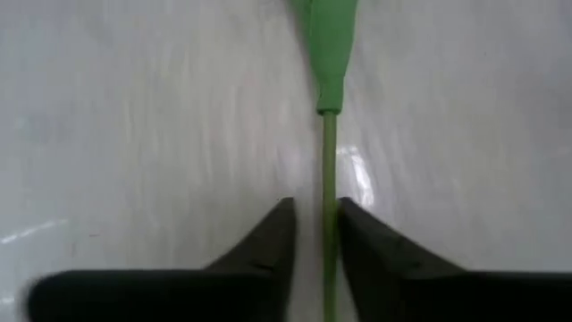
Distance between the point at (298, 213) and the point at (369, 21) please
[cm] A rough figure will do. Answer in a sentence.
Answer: The point at (298, 213) and the point at (369, 21) sit about 8cm from each other.
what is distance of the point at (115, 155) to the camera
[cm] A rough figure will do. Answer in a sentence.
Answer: The z-distance from the camera to the point at (115, 155) is 10cm.
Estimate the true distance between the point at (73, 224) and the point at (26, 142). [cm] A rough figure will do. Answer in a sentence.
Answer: The vector from the point at (73, 224) to the point at (26, 142) has a length of 3cm.
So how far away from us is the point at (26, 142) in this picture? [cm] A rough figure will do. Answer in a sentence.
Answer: In camera coordinates, the point at (26, 142) has a depth of 10cm.
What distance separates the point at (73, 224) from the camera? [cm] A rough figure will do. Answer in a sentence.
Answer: Looking through the camera, the point at (73, 224) is about 9cm away.
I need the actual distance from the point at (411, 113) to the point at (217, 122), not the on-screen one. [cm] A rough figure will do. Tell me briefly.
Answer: Straight-line distance, the point at (411, 113) to the point at (217, 122): 7cm.
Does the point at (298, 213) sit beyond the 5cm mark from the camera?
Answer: yes
